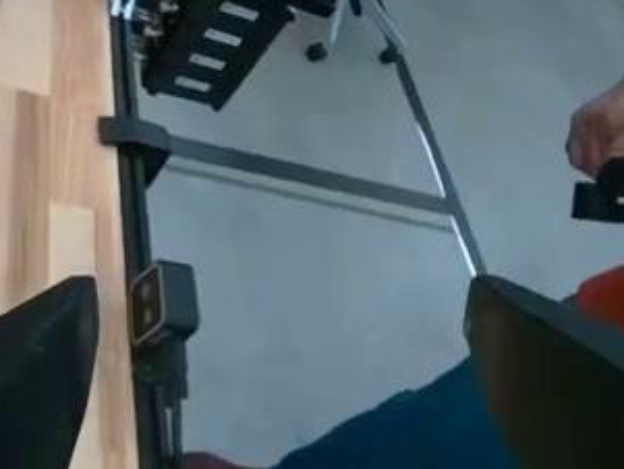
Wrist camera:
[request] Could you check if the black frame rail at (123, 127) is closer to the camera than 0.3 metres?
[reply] No.
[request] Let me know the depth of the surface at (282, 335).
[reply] Around 1.79 metres.
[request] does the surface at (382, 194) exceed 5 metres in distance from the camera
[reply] No.
